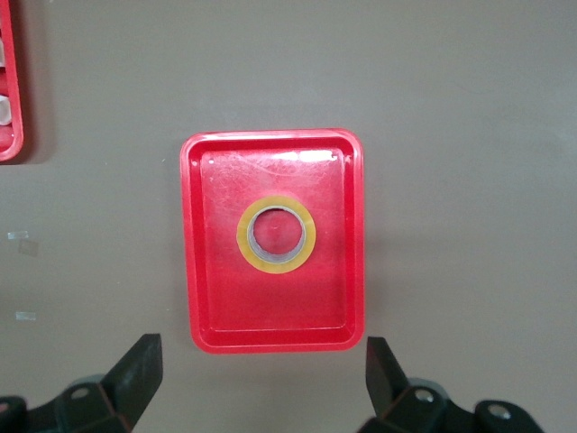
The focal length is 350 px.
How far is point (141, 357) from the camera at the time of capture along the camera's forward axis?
0.129 m

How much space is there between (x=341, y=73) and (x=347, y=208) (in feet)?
0.666

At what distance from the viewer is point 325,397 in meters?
0.572

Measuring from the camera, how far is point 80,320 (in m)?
0.560

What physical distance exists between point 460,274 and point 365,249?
0.515ft

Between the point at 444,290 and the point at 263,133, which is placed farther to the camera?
the point at 444,290

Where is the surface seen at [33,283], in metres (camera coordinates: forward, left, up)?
(0.553, 0.412, -0.105)

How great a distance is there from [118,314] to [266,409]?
0.945 feet

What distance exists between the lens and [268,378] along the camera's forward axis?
1.866 ft

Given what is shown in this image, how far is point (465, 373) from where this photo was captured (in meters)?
0.567

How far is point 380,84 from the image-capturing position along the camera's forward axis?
522mm

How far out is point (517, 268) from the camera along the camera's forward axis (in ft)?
1.802

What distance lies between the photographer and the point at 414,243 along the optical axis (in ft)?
1.791

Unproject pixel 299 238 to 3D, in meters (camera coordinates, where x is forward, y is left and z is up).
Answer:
(0.546, -0.014, -0.032)

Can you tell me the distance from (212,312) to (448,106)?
485 millimetres

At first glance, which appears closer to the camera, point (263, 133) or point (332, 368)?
point (263, 133)

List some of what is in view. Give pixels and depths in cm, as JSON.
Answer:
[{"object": "tray", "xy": [202, 280], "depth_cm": 53.8}, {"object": "tape", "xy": [276, 234], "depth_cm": 54.5}]
